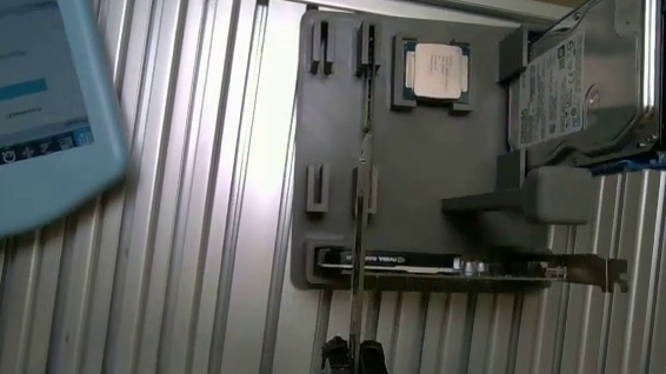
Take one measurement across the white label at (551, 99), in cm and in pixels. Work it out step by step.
Actual size ≈ 6.4 cm
Opposite edges: (551, 138), (553, 47)
Apparent size = sqrt((553 - 551)^2 + (138 - 47)^2) = 91 px
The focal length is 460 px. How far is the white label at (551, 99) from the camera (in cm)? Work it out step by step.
Depth = focal length * actual size / apparent size = 460 * 6.4 / 91 = 32.4 cm
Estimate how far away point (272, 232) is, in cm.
35.9
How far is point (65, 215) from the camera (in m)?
0.316
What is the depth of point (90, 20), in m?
0.310
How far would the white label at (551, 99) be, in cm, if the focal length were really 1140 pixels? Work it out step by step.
Depth = focal length * actual size / apparent size = 1140 * 6.4 / 91 = 80.2 cm
